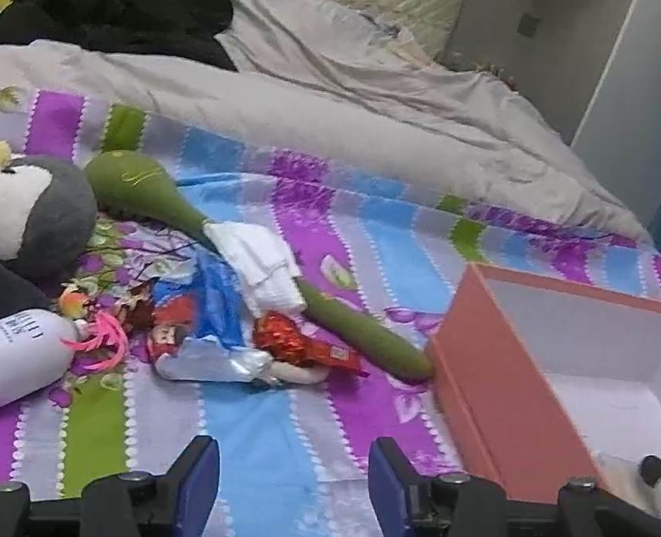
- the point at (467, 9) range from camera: 208.3cm
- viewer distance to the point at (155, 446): 38.1cm
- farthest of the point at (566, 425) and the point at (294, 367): the point at (294, 367)
